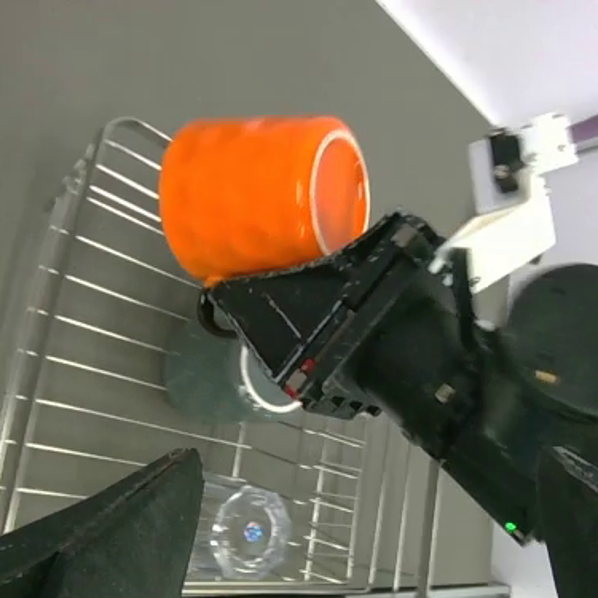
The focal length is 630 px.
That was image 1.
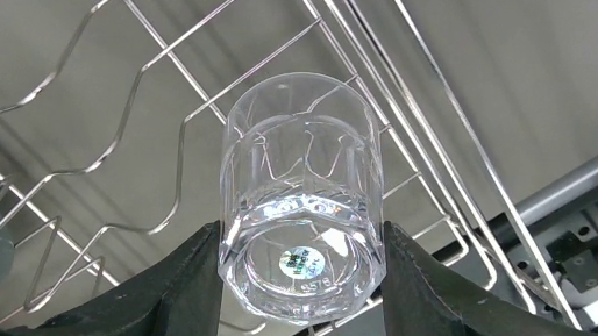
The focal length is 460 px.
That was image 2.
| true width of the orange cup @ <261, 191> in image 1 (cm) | 10.9 |
